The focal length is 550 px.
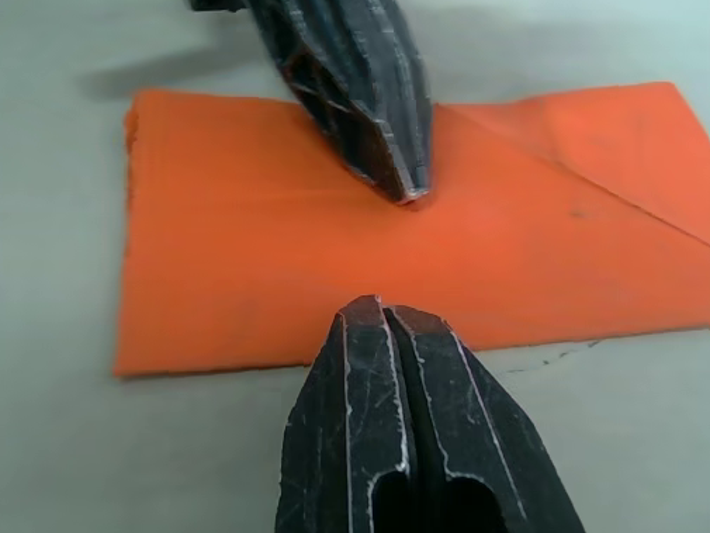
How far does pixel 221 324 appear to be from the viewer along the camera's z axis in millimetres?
101

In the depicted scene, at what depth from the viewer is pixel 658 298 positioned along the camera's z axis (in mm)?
114

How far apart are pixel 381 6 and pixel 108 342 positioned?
0.087 m

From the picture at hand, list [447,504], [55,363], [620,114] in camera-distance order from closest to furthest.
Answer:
[447,504]
[55,363]
[620,114]

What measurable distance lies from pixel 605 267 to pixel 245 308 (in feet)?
0.248

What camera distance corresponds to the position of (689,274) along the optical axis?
0.118 meters

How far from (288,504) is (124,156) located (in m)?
0.090

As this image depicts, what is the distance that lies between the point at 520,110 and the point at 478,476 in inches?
4.34

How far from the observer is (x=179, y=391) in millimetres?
94

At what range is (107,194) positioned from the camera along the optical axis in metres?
0.115

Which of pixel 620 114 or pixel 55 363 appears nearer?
pixel 55 363

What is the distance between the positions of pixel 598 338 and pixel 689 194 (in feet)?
0.166

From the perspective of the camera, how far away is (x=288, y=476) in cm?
6.4

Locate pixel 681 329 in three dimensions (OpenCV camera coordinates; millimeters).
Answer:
(67, 13, 112)

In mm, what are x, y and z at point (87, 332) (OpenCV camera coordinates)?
(-48, 12, 99)

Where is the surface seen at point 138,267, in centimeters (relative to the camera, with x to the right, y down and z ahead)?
(-4.2, 0.0, 10.6)

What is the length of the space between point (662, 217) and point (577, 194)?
0.78 inches

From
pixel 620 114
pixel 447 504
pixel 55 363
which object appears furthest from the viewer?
pixel 620 114

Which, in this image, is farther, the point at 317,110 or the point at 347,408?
the point at 317,110

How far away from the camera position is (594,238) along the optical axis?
12.2 cm

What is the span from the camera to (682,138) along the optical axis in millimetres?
144

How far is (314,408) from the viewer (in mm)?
69

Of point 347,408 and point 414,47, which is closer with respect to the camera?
point 347,408
